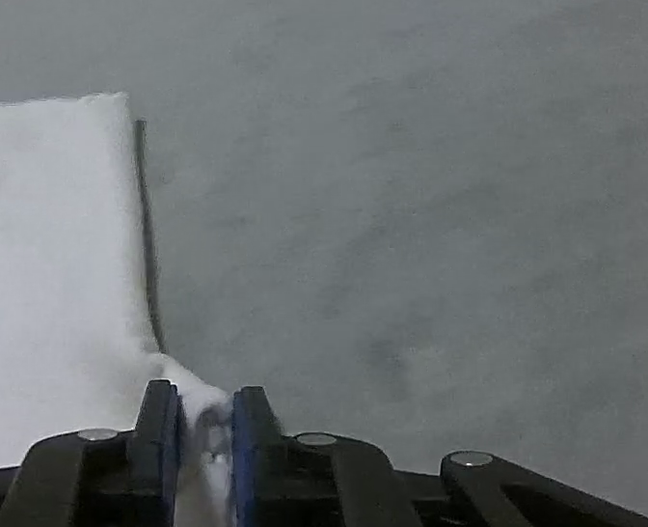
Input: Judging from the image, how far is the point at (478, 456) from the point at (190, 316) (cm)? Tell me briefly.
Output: Somewhere around 8.7 cm.
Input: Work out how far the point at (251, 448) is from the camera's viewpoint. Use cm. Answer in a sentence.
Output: Its depth is about 10.5 cm.
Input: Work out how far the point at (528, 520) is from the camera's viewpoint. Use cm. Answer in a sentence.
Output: I'd estimate 8.3 cm.
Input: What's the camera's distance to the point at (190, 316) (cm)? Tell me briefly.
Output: Approximately 16.4 cm.
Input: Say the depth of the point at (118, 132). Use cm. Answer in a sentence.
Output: That's 21.5 cm.
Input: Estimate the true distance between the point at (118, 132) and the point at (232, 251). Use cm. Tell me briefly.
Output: Roughly 6.7 cm.
